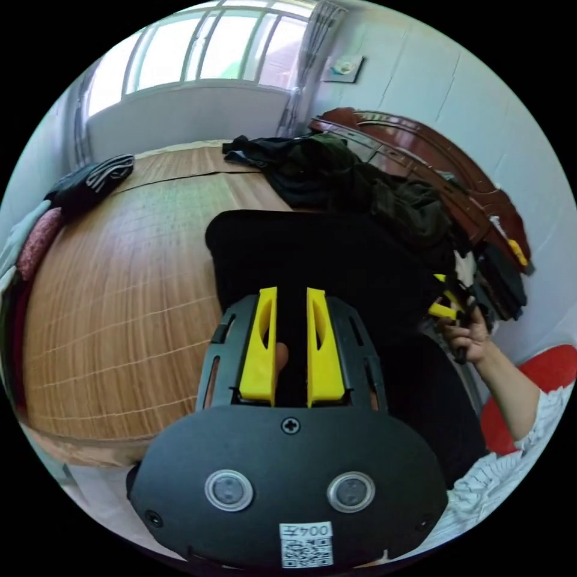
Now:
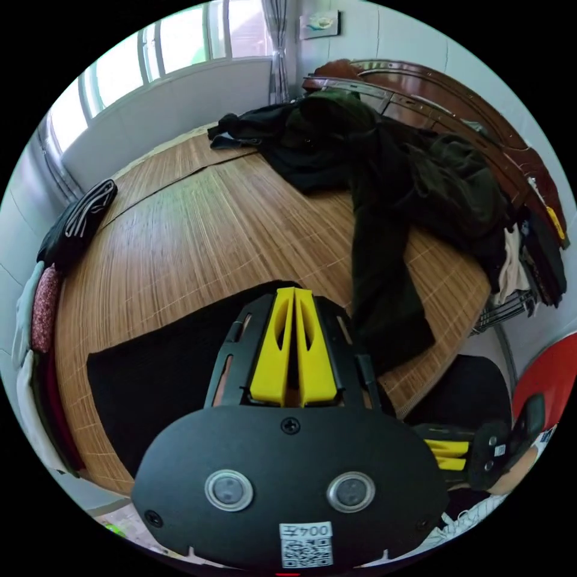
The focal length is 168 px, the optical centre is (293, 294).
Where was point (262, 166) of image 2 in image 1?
[263, 183]
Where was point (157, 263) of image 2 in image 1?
[170, 225]
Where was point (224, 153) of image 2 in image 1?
[234, 166]
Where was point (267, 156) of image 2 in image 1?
[267, 176]
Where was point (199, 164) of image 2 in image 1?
[213, 169]
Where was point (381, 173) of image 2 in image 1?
[350, 200]
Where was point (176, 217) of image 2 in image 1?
[191, 200]
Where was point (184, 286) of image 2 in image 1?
[192, 243]
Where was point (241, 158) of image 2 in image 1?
[247, 173]
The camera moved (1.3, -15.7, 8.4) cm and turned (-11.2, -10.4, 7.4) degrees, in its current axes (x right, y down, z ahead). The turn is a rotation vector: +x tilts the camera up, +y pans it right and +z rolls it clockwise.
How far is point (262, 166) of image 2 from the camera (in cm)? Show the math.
Same point in image 1: (263, 183)
Lens distortion: too large to triangulate
Depth ≈ 46.9 cm
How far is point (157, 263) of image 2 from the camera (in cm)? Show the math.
Same point in image 1: (170, 225)
Lens distortion: too large to triangulate
Depth ≈ 31.6 cm
